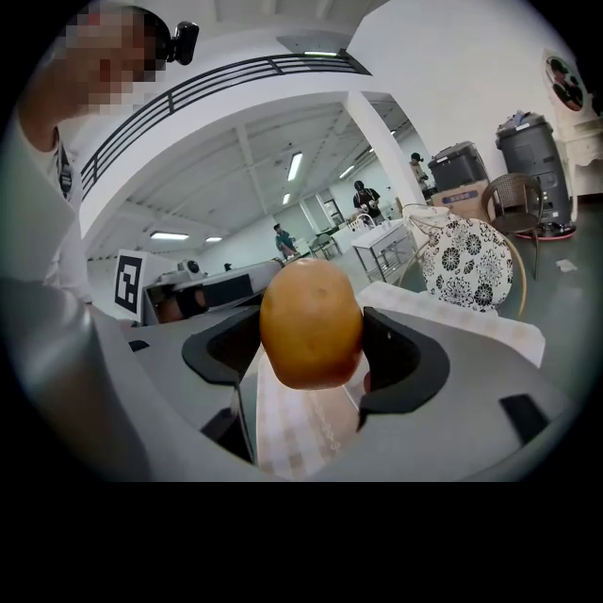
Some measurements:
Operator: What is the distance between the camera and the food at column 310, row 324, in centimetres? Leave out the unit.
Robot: 7
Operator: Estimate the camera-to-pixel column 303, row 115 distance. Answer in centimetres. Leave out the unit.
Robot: 176
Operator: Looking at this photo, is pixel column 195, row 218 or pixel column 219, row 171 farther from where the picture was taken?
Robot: pixel column 195, row 218
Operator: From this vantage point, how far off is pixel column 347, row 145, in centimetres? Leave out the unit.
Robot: 365
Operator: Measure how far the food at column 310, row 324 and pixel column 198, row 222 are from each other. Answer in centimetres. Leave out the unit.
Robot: 414
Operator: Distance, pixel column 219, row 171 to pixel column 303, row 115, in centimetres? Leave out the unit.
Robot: 165
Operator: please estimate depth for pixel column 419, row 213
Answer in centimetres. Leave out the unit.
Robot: 101
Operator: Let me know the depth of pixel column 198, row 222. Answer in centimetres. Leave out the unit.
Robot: 311
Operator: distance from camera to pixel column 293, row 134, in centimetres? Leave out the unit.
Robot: 215
